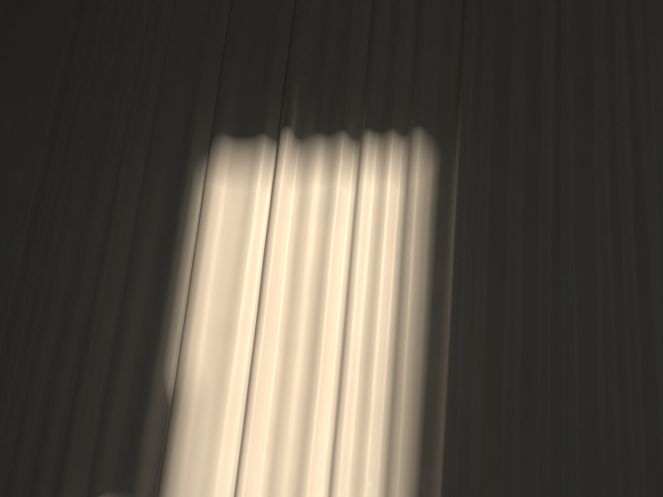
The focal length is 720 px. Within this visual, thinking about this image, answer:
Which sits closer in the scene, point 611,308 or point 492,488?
point 492,488

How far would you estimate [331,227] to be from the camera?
17.8 ft

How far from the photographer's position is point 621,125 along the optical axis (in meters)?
5.25

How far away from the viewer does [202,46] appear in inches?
252

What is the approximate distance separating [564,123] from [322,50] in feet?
6.63

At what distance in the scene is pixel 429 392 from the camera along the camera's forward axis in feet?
15.8

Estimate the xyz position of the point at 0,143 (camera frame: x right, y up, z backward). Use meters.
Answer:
(-2.87, 0.90, -6.51)

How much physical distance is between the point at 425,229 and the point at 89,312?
268 centimetres

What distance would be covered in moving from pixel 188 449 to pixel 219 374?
58 cm

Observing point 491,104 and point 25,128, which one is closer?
point 491,104

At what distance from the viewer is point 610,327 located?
15.4ft

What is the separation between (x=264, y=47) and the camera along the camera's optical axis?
625cm

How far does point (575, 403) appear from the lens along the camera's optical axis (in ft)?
14.9

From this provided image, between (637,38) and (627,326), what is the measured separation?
2.18 metres

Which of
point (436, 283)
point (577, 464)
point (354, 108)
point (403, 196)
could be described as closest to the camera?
point (577, 464)

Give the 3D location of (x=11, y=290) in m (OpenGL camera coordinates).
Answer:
(-2.56, -0.34, -5.80)

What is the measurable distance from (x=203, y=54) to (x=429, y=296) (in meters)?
2.89

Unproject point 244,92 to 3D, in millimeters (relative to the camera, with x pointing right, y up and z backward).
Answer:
(-701, 1248, -6124)

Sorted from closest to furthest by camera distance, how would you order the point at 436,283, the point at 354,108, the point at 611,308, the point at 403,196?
1. the point at 611,308
2. the point at 436,283
3. the point at 403,196
4. the point at 354,108

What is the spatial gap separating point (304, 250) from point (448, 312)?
1.19m

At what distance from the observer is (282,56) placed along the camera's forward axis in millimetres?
6195

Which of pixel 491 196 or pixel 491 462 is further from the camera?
pixel 491 196

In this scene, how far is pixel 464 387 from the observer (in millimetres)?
4750
